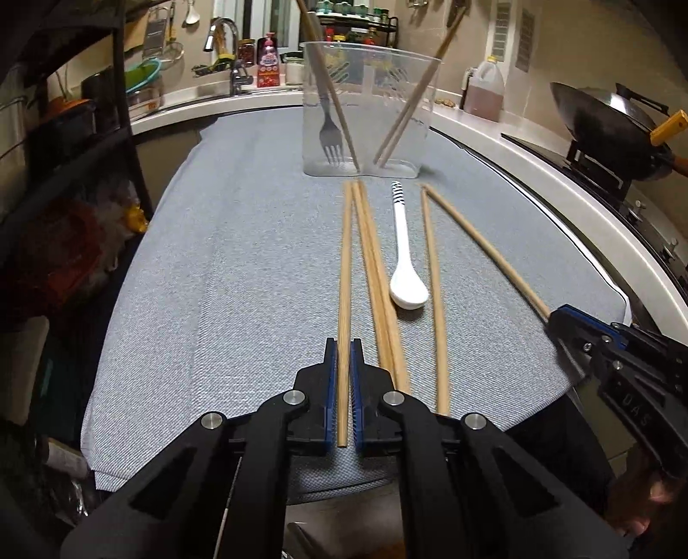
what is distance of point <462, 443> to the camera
6.0 centimetres.
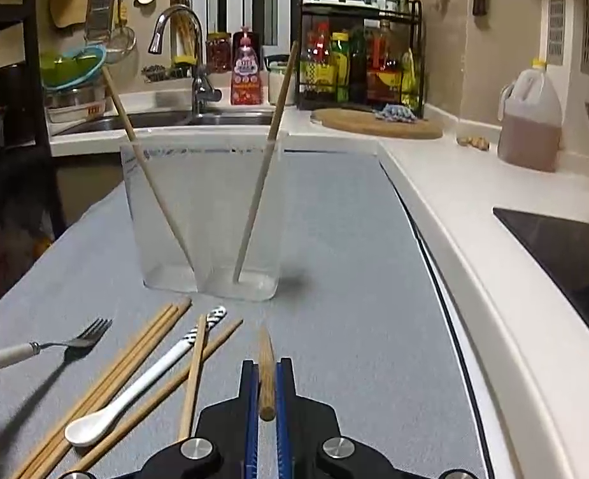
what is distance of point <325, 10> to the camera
110.3 centimetres.
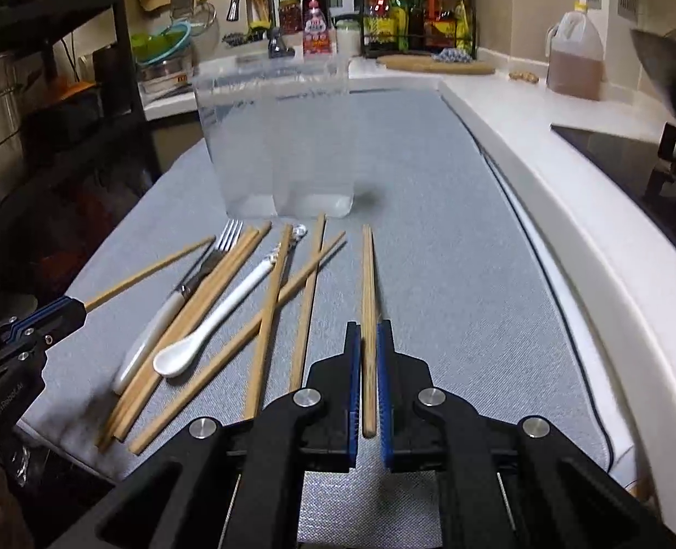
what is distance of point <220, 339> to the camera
22.8 centimetres.
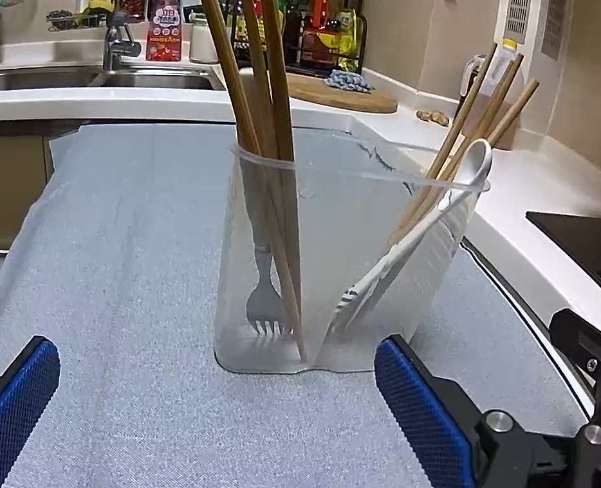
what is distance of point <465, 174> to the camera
22.3 centimetres.
